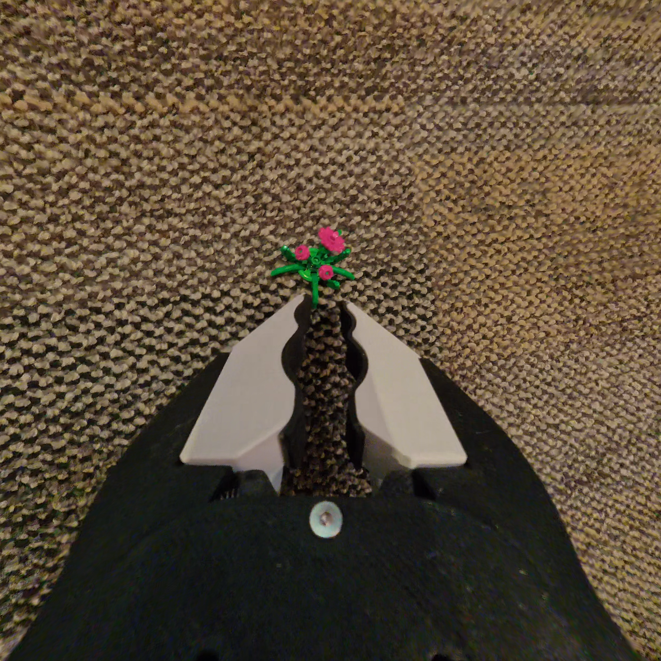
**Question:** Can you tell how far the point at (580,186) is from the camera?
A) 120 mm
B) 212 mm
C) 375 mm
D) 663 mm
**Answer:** B

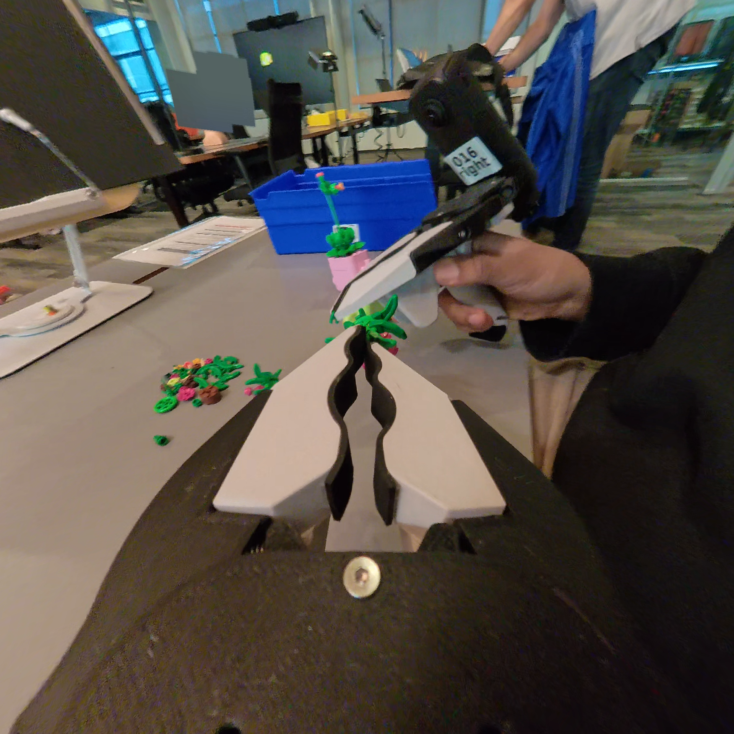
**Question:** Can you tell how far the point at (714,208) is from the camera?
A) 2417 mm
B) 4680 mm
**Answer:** A

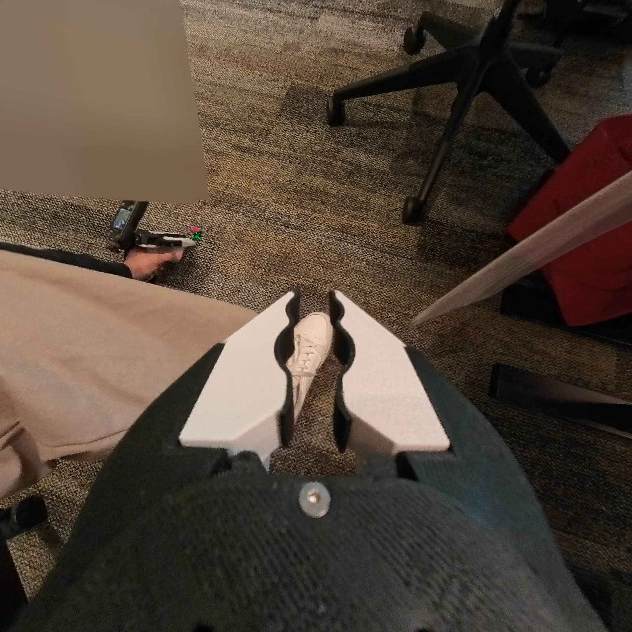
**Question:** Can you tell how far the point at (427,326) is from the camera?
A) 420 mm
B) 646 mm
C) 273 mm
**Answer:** B

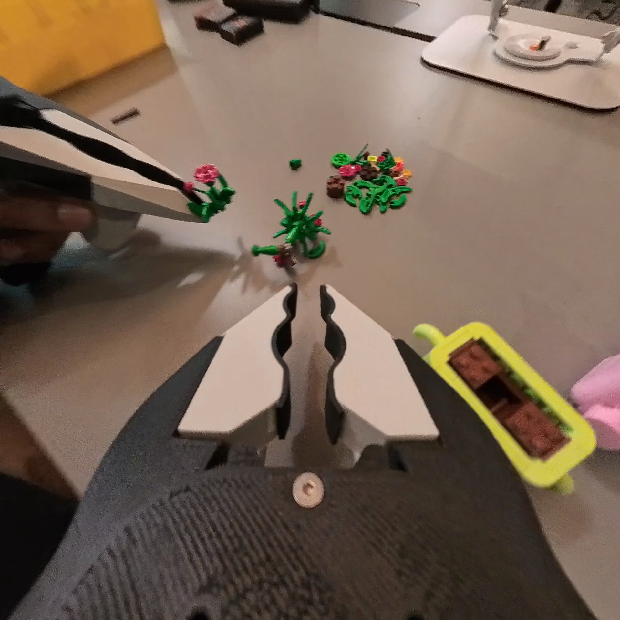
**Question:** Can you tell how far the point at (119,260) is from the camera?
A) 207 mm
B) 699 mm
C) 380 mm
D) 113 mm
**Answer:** A

